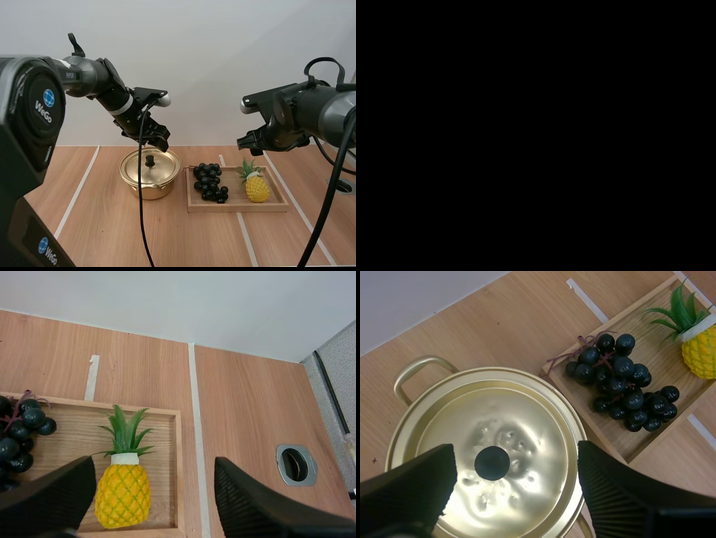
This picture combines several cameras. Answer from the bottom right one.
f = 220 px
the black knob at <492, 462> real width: 1.0 in
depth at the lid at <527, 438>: 7.6 in
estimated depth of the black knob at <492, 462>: 6.2 in
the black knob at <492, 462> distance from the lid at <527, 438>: 1.7 in
